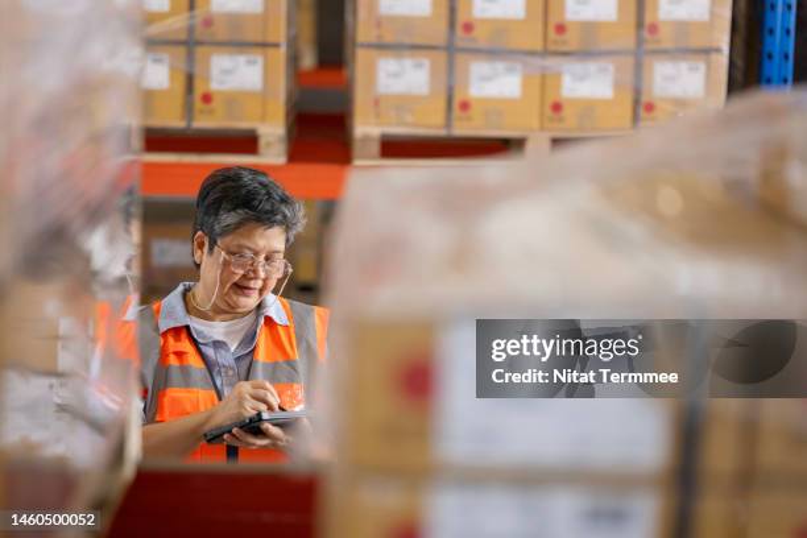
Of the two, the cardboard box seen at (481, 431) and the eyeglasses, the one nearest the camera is the cardboard box.
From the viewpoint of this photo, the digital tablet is 3.21 m away.
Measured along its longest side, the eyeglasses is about 0.15 m.
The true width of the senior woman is 0.35 m.
